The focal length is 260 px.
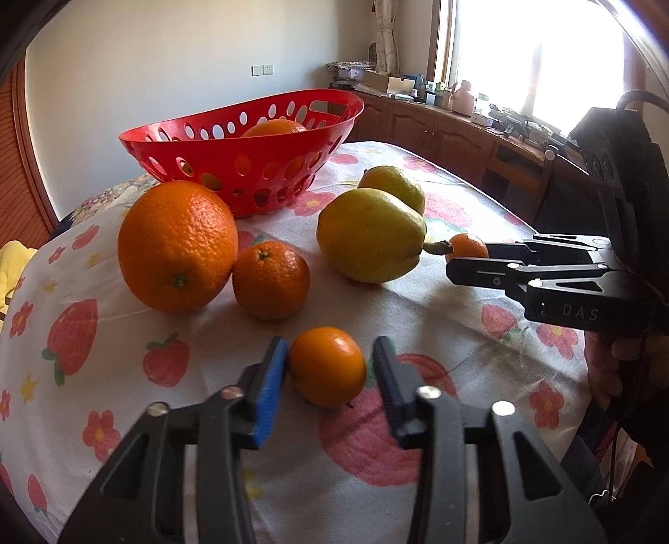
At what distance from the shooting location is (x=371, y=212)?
0.467 feet

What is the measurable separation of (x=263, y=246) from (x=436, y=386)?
0.12 metres

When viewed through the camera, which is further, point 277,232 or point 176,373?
point 277,232

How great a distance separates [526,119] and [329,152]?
1520mm

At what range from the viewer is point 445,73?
131.5 centimetres

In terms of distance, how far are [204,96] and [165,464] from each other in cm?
212.7

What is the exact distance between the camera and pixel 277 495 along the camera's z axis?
0.08 m

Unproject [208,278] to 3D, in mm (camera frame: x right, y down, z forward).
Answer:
(-61, 0, 116)

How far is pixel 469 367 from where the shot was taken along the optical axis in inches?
5.21

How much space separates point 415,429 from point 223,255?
0.12 metres

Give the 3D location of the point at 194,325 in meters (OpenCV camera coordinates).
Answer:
(-0.088, 0.030, 0.145)

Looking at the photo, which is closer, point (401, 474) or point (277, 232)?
point (401, 474)

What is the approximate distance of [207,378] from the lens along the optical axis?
4.79 inches

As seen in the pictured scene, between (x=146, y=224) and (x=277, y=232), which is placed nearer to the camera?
(x=146, y=224)

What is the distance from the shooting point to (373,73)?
4.545ft

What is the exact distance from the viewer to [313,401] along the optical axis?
0.349ft

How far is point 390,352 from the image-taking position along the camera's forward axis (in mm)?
101

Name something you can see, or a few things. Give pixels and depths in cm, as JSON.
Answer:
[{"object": "orange", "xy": [274, 127], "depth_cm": 20.3}, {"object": "red perforated basket", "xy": [251, 138], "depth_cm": 13.4}, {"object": "small mandarin", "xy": [327, 366], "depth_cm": 10.0}]
